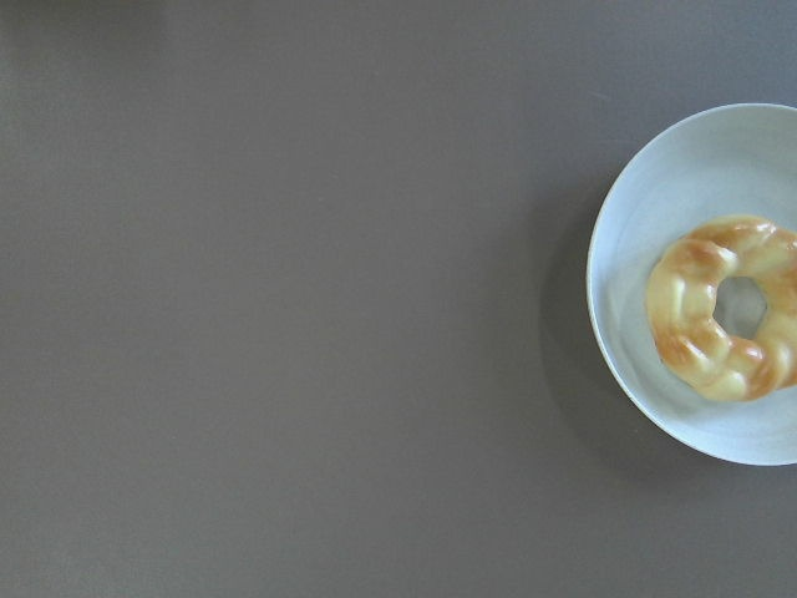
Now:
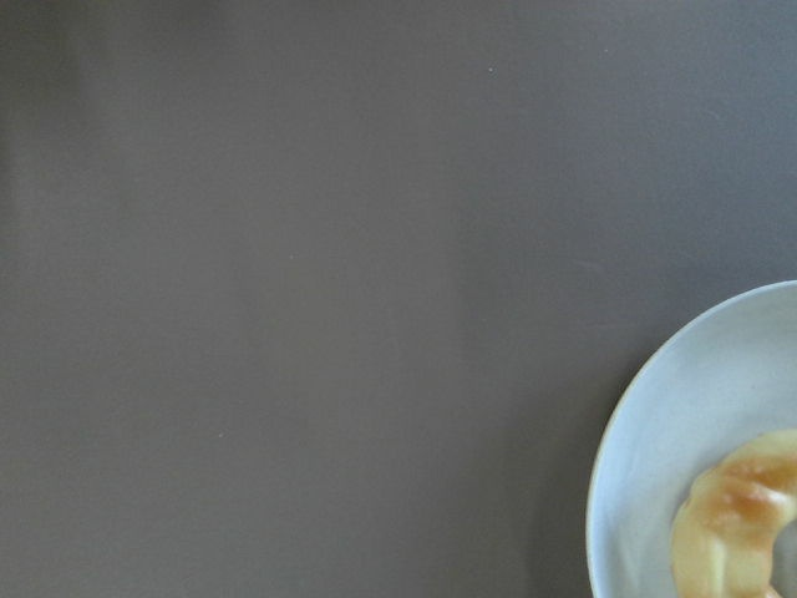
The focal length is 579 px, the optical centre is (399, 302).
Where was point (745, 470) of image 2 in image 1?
[702, 235]
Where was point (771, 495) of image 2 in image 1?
[719, 249]
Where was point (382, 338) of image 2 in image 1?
[443, 136]
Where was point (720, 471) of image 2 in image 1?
[685, 237]
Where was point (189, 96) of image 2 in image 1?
out of view
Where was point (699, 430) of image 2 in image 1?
[671, 218]
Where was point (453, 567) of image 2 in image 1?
[486, 304]
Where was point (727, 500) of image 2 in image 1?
[688, 254]
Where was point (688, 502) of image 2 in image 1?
[660, 261]
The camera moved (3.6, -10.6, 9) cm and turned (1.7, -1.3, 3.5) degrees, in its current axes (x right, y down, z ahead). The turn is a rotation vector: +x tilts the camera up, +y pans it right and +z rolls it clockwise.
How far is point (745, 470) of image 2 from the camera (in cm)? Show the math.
Same point in image 1: (702, 235)
Lens distortion: small
Without the rotation = (702, 235) rotated by (-1.7, 1.3, -3.5) degrees = (714, 233)
Shift in y = 233 − 470 = -237 px
Pixels from centre = 233 − 302 = -69 px
Depth = (focal length × move down − pixels from centre × move ahead) ÷ shift = (579 × (-10.6) − (-69) × 9) ÷ (-237) = (-6137.4 − (-621)) ÷ (-237) = -5516.4 ÷ (-237) = 23.3 cm
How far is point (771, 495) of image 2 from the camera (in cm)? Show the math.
Same point in image 1: (719, 249)
Lens distortion: small
Without the rotation = (719, 249) rotated by (-1.7, 1.3, -3.5) degrees = (732, 246)
Shift in y = 246 − 495 = -249 px
Pixels from centre = 246 − 302 = -56 px
Depth = (focal length × move down − pixels from centre × move ahead) ÷ shift = (579 × (-10.6) − (-56) × 9) ÷ (-249) = (-6137.4 − (-504)) ÷ (-249) = -5633.4 ÷ (-249) = 22.6 cm
